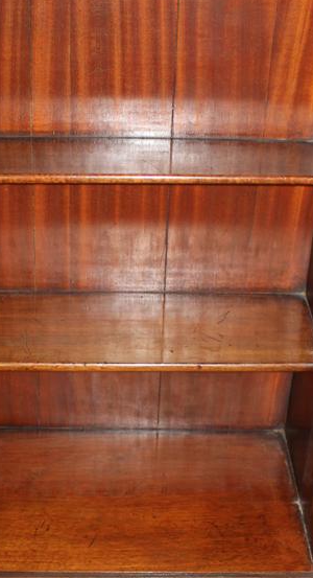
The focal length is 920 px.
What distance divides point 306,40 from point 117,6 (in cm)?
35

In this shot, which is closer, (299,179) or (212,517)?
(299,179)

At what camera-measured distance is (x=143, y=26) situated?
5.62 feet

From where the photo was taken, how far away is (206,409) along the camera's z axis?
2089 mm

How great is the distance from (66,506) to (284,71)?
97cm

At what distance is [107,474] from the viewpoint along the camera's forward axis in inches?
78.3

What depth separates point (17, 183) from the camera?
1.68m

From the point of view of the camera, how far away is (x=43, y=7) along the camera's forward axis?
1.69 metres

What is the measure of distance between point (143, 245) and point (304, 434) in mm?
519

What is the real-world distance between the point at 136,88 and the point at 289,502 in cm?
91

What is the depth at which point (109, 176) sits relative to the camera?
5.25 ft

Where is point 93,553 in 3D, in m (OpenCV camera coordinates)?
(-0.13, 0.53, 1.81)

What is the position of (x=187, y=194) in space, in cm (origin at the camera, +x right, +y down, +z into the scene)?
(6, -19, 185)

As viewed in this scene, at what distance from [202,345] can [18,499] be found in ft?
1.72

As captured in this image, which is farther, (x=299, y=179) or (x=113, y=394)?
(x=113, y=394)

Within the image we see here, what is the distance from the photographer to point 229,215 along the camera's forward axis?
1.88 metres

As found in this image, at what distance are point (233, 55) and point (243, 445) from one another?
861 millimetres

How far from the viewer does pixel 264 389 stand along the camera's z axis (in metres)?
2.05

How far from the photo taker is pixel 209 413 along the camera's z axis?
2.09 metres

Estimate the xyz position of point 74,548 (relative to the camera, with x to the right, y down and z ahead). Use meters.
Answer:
(-0.16, 0.52, 1.82)
